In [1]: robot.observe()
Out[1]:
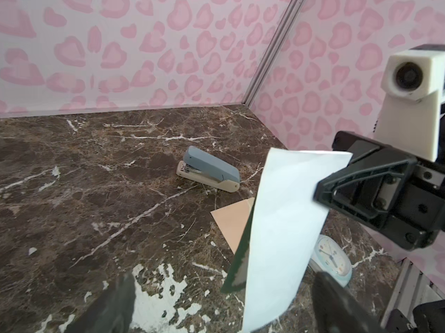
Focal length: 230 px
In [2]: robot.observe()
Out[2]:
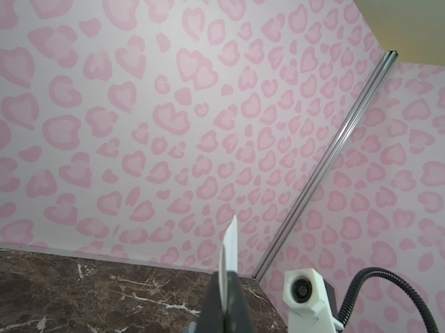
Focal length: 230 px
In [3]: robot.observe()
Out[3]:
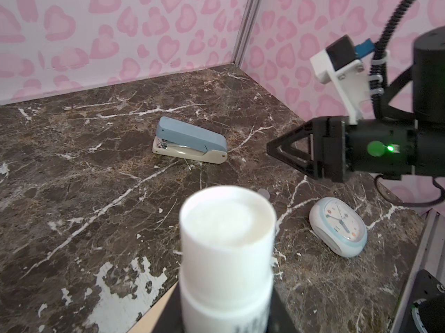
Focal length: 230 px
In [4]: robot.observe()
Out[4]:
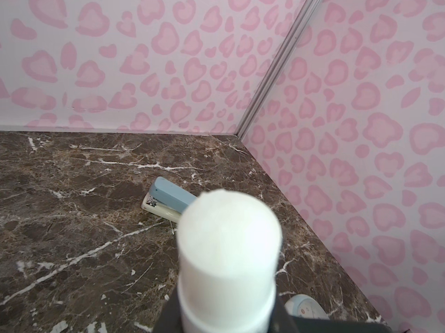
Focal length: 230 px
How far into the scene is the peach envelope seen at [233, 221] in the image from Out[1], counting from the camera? 525mm
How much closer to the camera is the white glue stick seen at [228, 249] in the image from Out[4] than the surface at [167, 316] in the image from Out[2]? 512mm
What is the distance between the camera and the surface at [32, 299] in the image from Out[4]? 317mm
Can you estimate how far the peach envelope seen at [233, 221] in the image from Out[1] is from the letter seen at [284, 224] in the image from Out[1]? 363mm
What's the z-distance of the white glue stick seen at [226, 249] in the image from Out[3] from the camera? 51mm
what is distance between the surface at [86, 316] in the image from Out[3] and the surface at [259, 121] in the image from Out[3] 521mm
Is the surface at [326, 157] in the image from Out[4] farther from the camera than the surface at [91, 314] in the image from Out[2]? Yes
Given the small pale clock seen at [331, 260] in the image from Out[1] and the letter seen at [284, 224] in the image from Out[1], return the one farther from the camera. The small pale clock
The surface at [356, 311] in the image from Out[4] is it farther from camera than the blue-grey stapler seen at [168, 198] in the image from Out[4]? Yes
